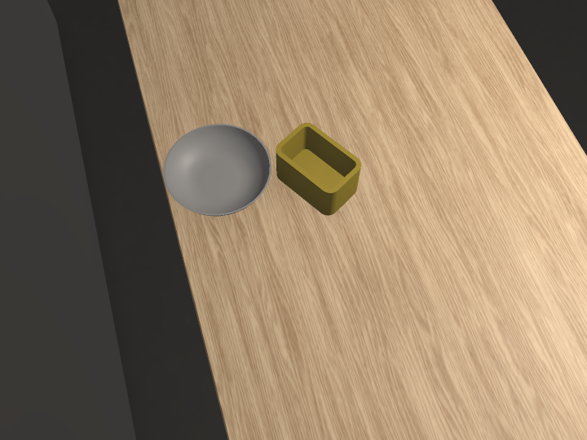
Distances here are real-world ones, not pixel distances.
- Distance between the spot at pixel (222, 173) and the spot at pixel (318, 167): 16.0 cm
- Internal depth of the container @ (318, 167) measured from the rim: 6.4 cm
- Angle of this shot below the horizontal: 62 degrees
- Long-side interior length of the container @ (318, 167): 10.9 cm
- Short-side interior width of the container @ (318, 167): 6.5 cm
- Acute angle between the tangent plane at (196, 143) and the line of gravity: 44 degrees
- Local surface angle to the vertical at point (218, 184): 90 degrees
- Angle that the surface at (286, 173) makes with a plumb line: 0 degrees
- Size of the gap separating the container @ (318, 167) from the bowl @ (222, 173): 0.8 cm
